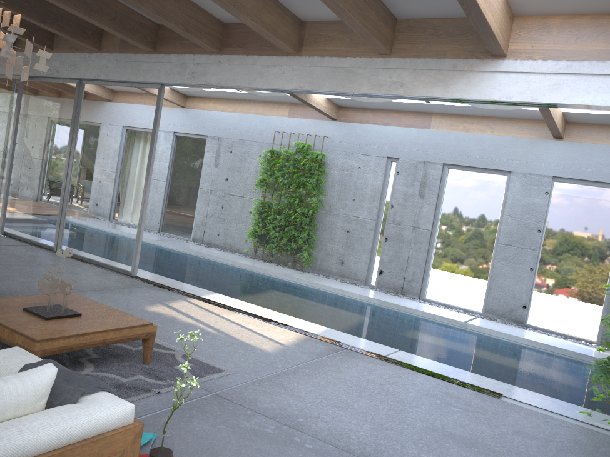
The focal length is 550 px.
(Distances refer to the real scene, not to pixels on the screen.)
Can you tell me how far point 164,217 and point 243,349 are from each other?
8.76m

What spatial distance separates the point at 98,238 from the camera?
328 inches

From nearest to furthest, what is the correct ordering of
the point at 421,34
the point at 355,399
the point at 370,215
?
the point at 355,399
the point at 421,34
the point at 370,215

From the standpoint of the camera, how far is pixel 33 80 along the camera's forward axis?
9.35 m

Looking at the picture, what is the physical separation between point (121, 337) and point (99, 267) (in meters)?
4.27

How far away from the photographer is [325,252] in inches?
434

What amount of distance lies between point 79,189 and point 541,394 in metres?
6.99

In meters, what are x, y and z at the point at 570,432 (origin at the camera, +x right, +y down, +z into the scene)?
(2.18, 1.68, 4.54)

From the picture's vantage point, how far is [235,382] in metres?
4.44

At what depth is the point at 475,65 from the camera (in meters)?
5.27

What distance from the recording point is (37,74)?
906 cm

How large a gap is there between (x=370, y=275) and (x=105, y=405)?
8.34m

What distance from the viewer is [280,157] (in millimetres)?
11413

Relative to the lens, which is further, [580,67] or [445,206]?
[445,206]

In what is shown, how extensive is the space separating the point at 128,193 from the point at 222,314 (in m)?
2.61

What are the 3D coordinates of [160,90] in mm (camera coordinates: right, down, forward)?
(-2014, -1927, 7740)

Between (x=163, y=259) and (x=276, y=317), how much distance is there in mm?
4110

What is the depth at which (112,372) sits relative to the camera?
4196 millimetres

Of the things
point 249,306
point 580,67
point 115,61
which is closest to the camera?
point 580,67

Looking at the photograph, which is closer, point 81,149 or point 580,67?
point 580,67

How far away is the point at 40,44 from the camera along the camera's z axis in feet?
28.4

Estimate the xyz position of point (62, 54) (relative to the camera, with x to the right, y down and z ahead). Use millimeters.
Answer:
(-3797, -2721, 8700)
